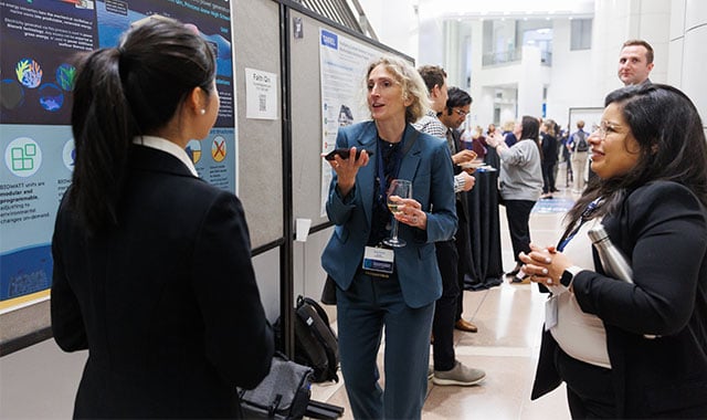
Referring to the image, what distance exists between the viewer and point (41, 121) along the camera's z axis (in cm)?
157

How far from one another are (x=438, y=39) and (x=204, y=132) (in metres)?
15.0

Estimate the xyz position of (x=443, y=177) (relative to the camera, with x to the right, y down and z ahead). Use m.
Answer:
(0.33, -0.12, 2.13)

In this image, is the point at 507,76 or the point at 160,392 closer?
the point at 160,392

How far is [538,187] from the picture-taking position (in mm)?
5520

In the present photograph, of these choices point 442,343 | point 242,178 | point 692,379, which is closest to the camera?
point 692,379

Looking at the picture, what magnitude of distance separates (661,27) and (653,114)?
13.0 m

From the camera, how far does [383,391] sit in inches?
89.6

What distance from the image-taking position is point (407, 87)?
217cm

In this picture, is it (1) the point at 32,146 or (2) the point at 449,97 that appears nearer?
(1) the point at 32,146

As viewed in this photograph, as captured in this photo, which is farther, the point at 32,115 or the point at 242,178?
the point at 242,178

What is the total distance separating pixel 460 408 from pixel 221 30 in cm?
217

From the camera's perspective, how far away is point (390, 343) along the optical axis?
82.2 inches

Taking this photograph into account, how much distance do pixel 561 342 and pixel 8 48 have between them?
1.64 metres

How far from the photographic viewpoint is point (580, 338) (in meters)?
1.54

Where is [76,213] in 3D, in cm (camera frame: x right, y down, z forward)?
(-49, 1, 102)

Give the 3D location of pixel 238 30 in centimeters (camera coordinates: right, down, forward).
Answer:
(-47, -74, 239)

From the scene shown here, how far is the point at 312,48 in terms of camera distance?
312cm

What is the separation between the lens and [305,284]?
3.90m

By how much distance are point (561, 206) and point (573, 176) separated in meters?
5.66

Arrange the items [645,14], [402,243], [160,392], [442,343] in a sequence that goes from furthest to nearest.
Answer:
[645,14] → [442,343] → [402,243] → [160,392]

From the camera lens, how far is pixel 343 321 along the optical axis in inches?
83.7

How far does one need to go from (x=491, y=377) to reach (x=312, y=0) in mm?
3242
